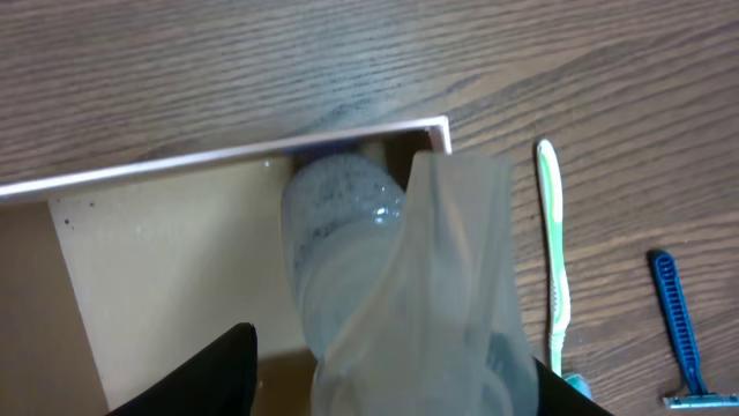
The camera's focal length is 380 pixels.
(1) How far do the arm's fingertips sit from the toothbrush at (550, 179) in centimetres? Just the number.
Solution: 17.4
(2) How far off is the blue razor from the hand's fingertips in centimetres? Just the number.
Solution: 27.1
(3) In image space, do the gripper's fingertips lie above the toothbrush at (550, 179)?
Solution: no
